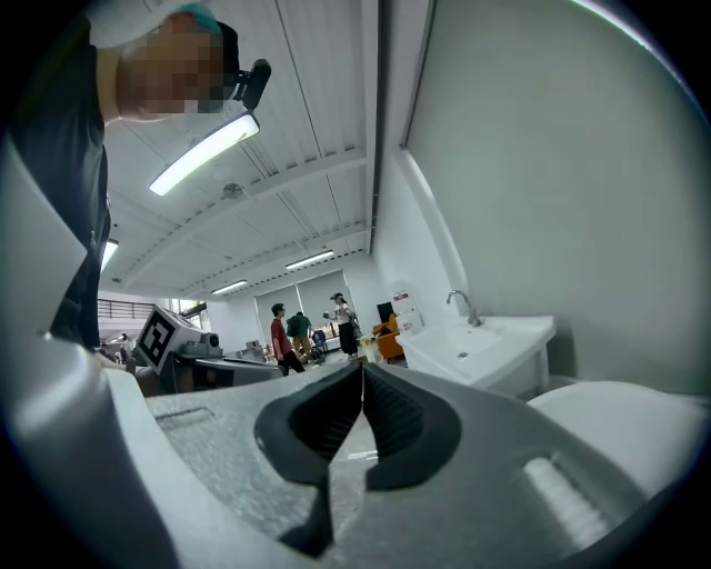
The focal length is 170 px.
Depth reading at the point at column 216, row 167? Reply in plain English.
The range from the camera to the point at column 216, row 167 is 1.16 meters.
Depth reading at the point at column 216, row 188? Reply in plain English.
The range from the camera to the point at column 216, row 188 is 1.60 meters.
Depth reading at the point at column 227, row 215? Reply in plain English.
The range from the camera to the point at column 227, row 215 is 1.90 meters.
Depth reading at the point at column 318, row 285? Reply in plain English.
The range from the camera to the point at column 318, row 285 is 5.07 meters.
Depth reading at the point at column 262, row 252? Reply in plain English.
The range from the camera to the point at column 262, row 252 is 3.67 meters.
Depth reading at the point at column 461, row 325? Reply in plain English.
The range from the camera to the point at column 461, row 325 is 1.10 meters.
distance camera the point at column 322, row 190
Reply in plain English.
From the lens, the point at column 322, row 190 is about 2.44 meters away.
